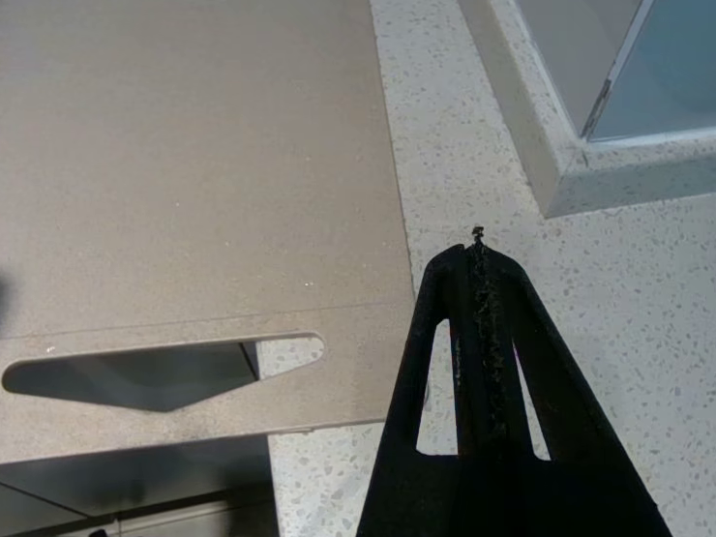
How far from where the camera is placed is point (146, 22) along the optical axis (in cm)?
42.7

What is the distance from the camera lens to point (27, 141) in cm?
37.7

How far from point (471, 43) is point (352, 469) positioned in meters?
0.290

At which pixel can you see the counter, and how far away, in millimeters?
[663,374], 297 millimeters

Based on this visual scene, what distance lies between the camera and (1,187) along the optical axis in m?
0.361

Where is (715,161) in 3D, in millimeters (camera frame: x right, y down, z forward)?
(197, -59, 328)

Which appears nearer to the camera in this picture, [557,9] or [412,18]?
[557,9]

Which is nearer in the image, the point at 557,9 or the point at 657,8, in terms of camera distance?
the point at 657,8

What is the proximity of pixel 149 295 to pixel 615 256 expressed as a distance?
0.247 m

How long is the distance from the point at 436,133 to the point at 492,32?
0.071 m

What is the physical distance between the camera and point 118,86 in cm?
39.8

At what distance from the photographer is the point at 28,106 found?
390 mm

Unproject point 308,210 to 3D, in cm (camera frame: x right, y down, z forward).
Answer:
(-2.7, -3.1, 34.7)

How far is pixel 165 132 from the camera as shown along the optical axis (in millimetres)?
378

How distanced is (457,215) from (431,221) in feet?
0.051

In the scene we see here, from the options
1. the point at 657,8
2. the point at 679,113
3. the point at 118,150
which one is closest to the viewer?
the point at 657,8

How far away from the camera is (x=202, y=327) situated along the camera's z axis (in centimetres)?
31.4

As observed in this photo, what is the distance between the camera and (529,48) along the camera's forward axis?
1.150 ft
